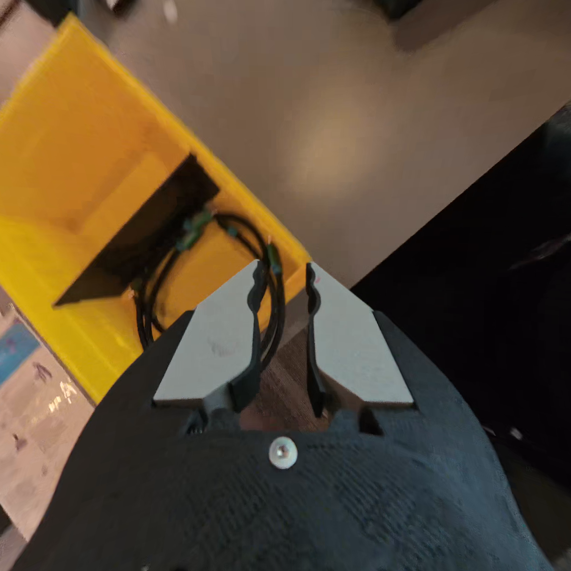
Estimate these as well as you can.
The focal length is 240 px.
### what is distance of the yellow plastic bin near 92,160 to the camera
about 283mm

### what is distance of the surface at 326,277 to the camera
about 116mm

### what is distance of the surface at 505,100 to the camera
about 243mm

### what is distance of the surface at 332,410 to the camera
about 74mm

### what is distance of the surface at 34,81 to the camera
about 207mm

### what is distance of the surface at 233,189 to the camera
about 199mm

